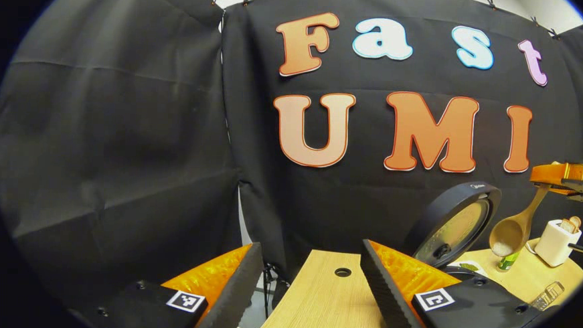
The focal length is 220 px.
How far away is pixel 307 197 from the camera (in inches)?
34.41

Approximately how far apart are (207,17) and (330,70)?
678mm

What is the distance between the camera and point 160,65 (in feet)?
1.796

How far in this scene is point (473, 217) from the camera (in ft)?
0.969

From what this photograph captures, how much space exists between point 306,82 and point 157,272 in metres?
0.926

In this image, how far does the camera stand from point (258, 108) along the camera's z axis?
91.4 cm

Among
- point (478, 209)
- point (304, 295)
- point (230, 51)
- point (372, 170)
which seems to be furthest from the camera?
point (230, 51)

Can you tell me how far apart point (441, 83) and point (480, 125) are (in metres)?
0.232

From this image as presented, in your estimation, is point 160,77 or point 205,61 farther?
point 205,61

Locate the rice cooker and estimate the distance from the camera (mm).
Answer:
(454, 225), 295 mm

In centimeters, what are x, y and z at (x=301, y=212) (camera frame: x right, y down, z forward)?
(4.2, 24.3, 91.9)

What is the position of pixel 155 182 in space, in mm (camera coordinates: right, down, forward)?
(-409, 68, 550)

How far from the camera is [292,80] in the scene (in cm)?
79.5

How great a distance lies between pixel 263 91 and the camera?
34.66 inches

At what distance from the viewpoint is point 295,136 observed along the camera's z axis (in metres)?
0.840

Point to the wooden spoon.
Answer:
(511, 234)

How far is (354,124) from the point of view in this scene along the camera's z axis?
2.383 ft

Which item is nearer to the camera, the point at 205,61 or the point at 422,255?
the point at 422,255

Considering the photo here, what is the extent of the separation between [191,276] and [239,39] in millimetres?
1089
